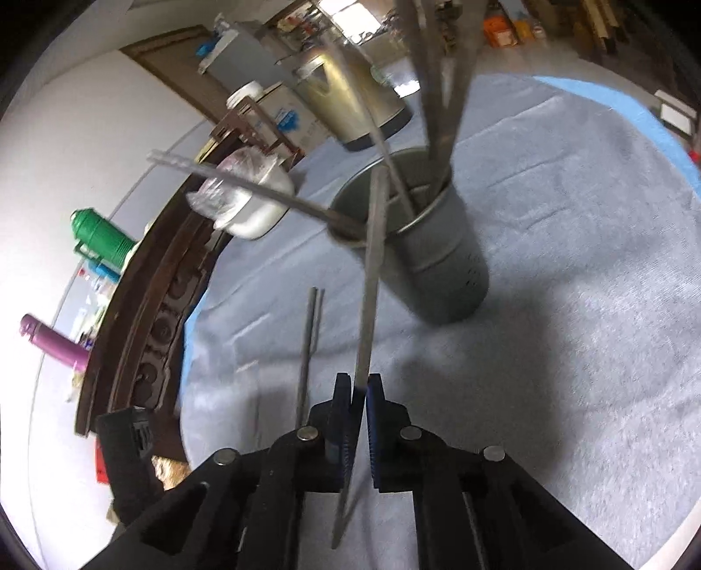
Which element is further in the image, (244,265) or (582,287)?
(244,265)

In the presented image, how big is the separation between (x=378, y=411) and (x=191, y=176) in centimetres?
77.2

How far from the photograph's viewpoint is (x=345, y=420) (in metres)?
0.085

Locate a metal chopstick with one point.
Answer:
(370,280)

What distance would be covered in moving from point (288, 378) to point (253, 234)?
33.2 cm

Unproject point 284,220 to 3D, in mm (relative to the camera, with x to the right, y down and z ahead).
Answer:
(-130, -163, 466)

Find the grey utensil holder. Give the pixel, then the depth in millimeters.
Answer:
(443, 267), 139 millimeters

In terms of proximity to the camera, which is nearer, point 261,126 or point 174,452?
point 174,452

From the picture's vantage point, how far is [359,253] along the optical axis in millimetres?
133

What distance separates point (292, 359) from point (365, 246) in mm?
181

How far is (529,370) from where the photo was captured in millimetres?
138

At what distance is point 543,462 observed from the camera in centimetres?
10.7

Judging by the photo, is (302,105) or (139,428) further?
(302,105)

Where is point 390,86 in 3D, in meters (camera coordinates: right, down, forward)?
(0.062, -0.388, 0.346)

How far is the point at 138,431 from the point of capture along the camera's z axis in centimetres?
11.9

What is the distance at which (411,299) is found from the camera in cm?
16.8

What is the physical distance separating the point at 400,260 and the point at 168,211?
0.646m

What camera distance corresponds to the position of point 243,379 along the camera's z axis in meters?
0.306

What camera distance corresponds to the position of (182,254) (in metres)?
0.544
